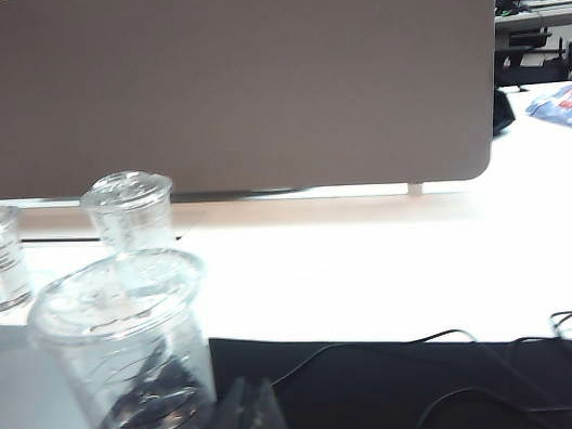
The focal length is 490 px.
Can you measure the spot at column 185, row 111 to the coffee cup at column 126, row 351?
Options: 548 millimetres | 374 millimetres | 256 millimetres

548 millimetres

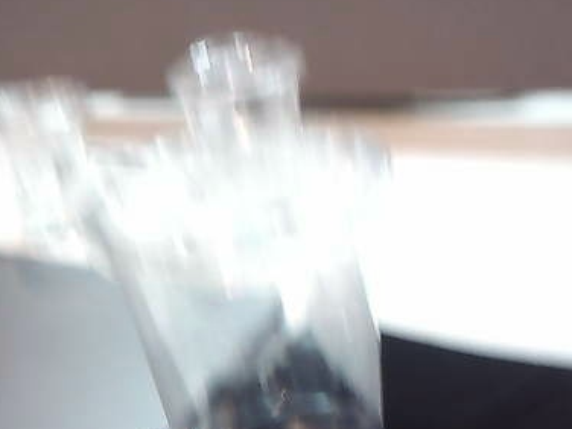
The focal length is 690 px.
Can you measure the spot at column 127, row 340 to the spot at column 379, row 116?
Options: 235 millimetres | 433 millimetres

433 millimetres

